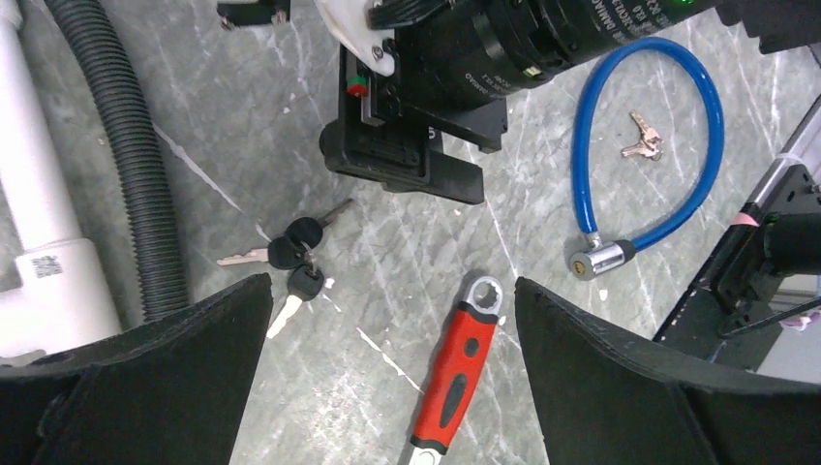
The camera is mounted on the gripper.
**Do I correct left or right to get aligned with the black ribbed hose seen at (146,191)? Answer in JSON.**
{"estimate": "left"}

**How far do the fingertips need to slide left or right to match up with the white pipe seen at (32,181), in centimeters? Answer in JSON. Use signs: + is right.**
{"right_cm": -19.0}

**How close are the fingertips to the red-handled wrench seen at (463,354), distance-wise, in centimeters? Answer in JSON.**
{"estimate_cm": 17.9}

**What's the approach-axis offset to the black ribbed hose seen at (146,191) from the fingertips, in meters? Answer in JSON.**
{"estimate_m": 0.088}

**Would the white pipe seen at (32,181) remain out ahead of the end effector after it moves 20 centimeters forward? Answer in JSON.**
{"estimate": false}

